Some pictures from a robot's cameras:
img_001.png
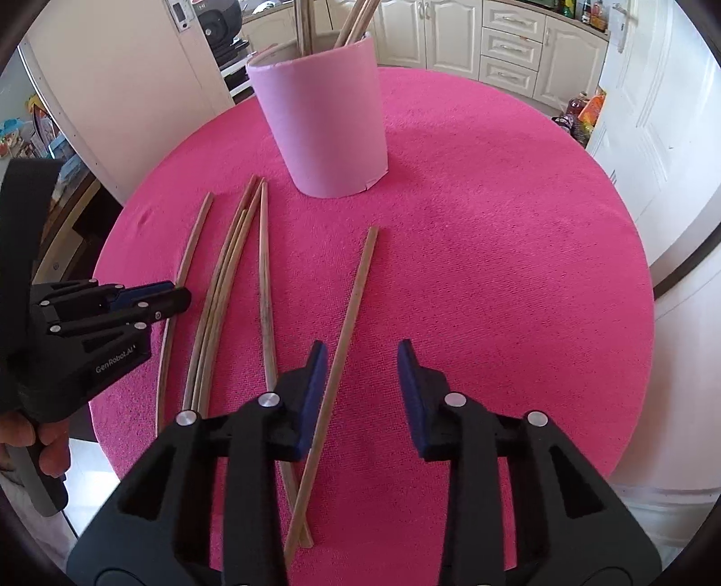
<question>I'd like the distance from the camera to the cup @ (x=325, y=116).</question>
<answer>Approx. 142 millimetres</answer>
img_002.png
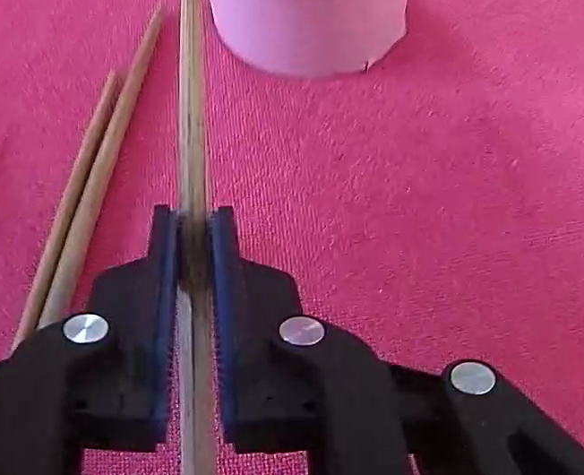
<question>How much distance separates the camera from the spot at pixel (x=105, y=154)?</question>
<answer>Approx. 187 millimetres</answer>
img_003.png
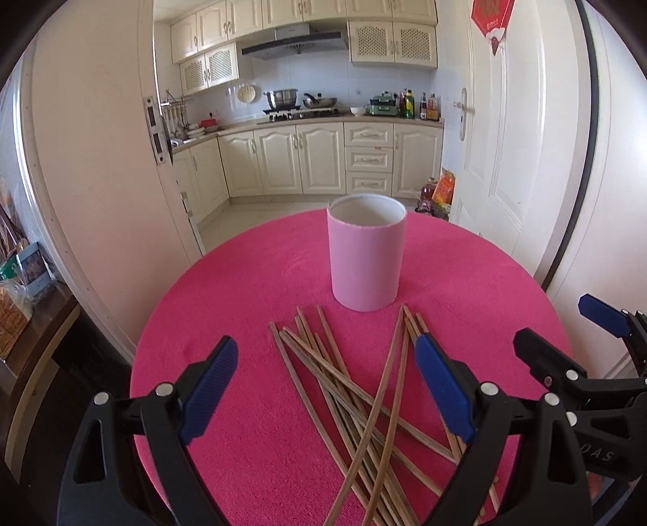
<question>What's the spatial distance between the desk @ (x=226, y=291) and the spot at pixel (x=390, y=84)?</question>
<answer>Approx. 2465 millimetres</answer>
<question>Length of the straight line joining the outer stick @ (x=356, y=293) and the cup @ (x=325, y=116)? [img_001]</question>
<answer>Approx. 106 millimetres</answer>
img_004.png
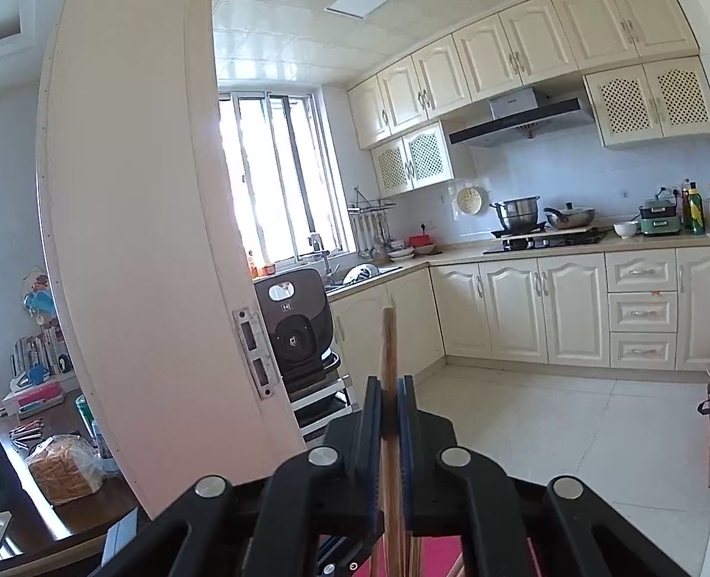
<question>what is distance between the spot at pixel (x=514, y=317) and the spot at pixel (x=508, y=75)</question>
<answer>Approx. 1539 millimetres</answer>
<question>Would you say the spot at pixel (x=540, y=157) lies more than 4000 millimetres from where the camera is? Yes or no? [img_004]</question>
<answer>No</answer>
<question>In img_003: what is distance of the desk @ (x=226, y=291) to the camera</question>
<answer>Approx. 319 millimetres</answer>
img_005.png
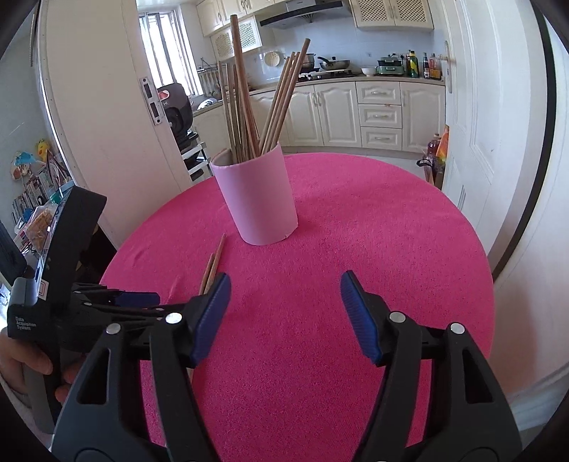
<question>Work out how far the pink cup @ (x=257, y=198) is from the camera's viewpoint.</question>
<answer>Approx. 231 millimetres</answer>
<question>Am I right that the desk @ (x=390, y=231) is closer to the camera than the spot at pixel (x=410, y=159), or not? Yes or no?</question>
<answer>Yes</answer>
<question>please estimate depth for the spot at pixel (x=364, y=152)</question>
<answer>Approx. 2045 millimetres</answer>
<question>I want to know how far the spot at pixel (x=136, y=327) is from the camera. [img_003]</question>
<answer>Approx. 341 millimetres</answer>
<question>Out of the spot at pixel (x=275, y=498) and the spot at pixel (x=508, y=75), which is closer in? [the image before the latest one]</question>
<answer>The spot at pixel (x=275, y=498)</answer>
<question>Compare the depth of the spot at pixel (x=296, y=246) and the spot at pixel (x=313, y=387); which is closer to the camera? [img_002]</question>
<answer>The spot at pixel (x=313, y=387)</answer>
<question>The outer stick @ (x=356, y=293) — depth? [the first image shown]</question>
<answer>Approx. 159 millimetres</answer>
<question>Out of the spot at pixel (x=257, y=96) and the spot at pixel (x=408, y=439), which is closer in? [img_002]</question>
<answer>The spot at pixel (x=408, y=439)</answer>
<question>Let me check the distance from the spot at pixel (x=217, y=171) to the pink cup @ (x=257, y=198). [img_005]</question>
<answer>Approx. 52 millimetres</answer>
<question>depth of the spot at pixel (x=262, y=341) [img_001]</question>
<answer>Approx. 156 millimetres</answer>
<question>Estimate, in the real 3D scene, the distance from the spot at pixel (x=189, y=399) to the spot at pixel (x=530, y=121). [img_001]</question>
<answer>Approx. 398 millimetres</answer>
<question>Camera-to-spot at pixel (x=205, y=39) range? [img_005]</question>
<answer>Approx. 2054 millimetres</answer>
